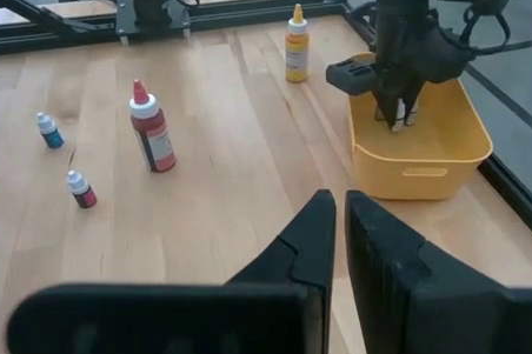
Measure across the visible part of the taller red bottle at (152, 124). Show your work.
Physical size ≈ 3.4 cm
Edges: (135, 130), (165, 120)
Apparent size = √((165 − 135)² + (130 − 120)²) = 32 px
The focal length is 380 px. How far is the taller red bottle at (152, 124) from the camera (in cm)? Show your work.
Depth = focal length × physical size / apparent size = 380 × 3.4 / 32 = 40.4 cm
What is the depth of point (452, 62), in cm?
38.8
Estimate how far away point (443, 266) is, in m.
0.065
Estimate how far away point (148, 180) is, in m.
0.451
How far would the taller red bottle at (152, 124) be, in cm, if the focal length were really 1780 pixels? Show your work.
Depth = focal length × physical size / apparent size = 1780 × 3.4 / 32 = 189.1 cm
